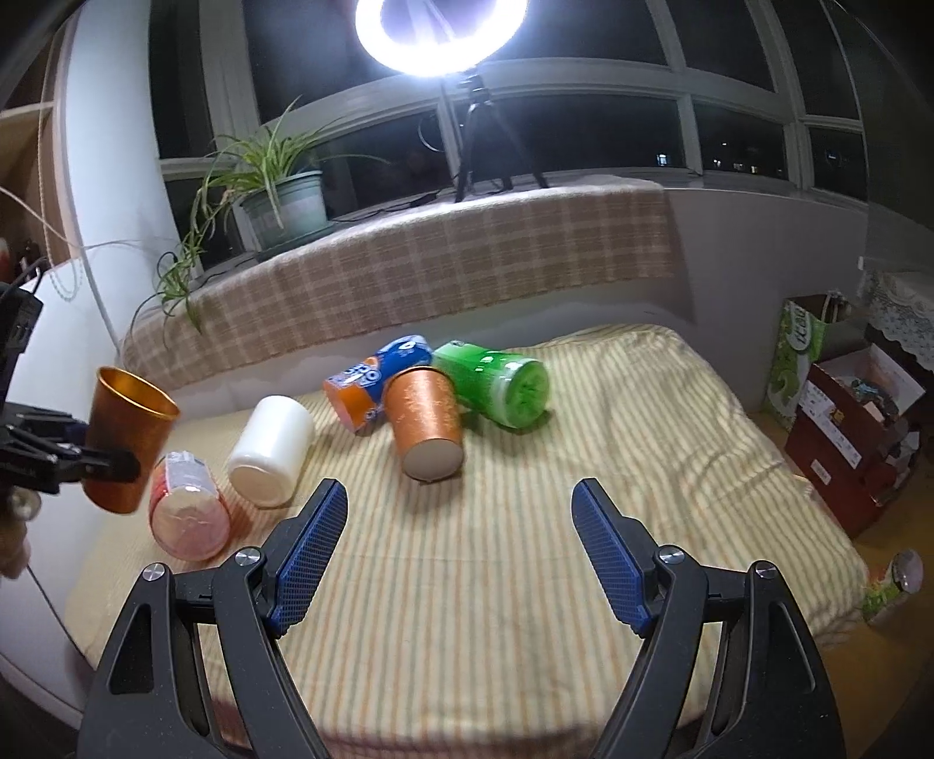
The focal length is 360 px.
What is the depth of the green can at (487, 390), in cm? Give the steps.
True span: about 5.9 cm
Endpoints: (482, 413), (497, 350)
Apparent span = sqrt((497 - 482)^2 + (413 - 350)^2) = 65 px
Depth = focal length * true span / apparent span = 360 * 5.9 / 65 = 32.7 cm
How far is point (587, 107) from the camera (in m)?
0.887
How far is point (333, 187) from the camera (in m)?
1.033
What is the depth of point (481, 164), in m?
0.987
